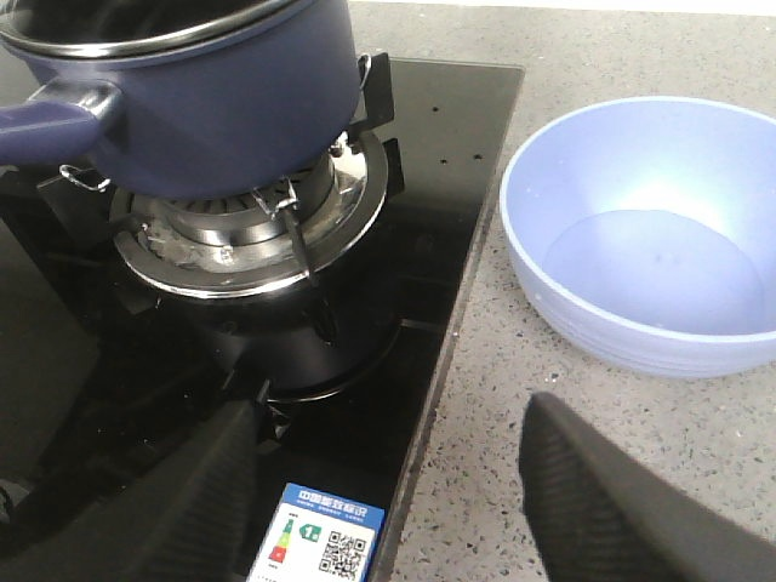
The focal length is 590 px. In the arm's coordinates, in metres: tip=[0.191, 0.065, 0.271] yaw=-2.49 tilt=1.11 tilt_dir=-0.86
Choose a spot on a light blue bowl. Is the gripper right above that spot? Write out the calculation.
Light blue bowl: pixel (639, 200)
Spot straight below the gripper: below the picture
Error right in the picture: about 0.125 m
Error up in the picture: about 0.195 m
Picture right, in the arm's axes = (cos(yaw), sin(yaw)) = (cos(-2.49), sin(-2.49)) = (-0.795, -0.606)
Picture up, in the arm's axes = (-sin(yaw), cos(yaw)) = (0.606, -0.795)
Move = error right * picture right + error up * picture up = 0.125 * (-0.795, -0.606) + 0.195 * (0.606, -0.795) = (0.019, -0.231) m
New position = tip + move = (0.191, 0.065) + (0.019, -0.231) = (0.210, -0.166) m
Length of the move = sqrt(0.019^2 + (-0.231)^2) = 0.232 m
Lined up (within 0.02 m)? 0.232 >= 0.02, so no
